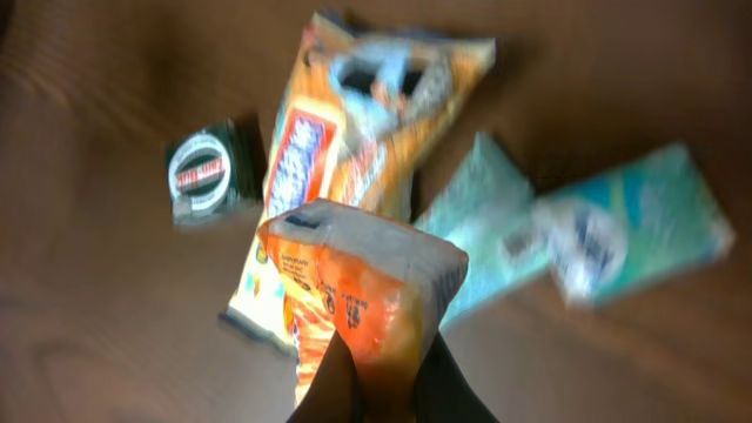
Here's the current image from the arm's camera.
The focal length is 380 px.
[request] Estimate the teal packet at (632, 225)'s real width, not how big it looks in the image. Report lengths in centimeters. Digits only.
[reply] 7.7
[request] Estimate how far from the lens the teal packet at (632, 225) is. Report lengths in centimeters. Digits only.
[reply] 17.6
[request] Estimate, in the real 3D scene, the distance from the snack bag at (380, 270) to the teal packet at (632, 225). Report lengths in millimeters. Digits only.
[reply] 156
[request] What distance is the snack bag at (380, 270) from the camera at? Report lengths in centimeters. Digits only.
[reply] 7.6
